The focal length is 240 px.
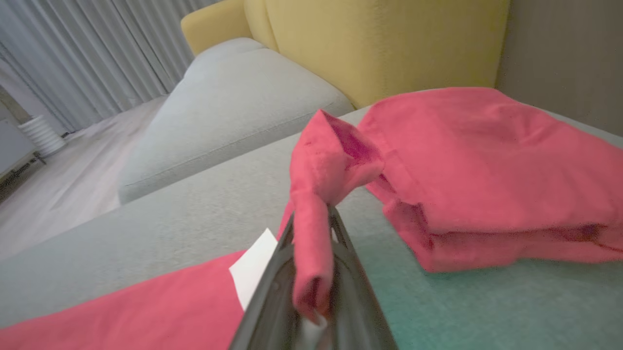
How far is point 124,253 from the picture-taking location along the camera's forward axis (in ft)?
0.731

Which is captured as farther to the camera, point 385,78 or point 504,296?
point 385,78

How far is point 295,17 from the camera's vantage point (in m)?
0.778

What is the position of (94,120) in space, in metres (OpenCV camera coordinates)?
(-2.800, -0.946, 2.987)

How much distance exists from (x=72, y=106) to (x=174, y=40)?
1524 millimetres

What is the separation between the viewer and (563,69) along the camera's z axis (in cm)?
40.3

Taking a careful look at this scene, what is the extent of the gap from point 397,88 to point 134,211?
485 millimetres

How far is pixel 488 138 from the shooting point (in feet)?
0.538

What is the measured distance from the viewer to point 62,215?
4.072 ft

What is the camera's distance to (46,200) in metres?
1.470

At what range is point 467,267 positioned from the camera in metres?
0.126

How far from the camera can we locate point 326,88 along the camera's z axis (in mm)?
559

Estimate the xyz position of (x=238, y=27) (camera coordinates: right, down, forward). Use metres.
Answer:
(-0.681, -1.553, 2.194)

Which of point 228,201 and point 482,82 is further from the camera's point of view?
point 482,82

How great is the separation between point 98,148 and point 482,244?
2732 mm

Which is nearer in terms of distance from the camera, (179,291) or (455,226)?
(455,226)

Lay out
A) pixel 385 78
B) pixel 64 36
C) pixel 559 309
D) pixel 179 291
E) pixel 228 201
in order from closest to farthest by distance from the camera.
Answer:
pixel 559 309, pixel 179 291, pixel 228 201, pixel 385 78, pixel 64 36

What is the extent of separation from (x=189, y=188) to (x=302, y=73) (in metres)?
0.523

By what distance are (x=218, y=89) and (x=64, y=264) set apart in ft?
1.973

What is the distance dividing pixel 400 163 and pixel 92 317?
0.236m

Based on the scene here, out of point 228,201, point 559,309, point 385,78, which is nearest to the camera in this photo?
point 559,309

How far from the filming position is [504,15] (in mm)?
432

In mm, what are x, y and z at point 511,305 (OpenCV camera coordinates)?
(104, 58, 121)
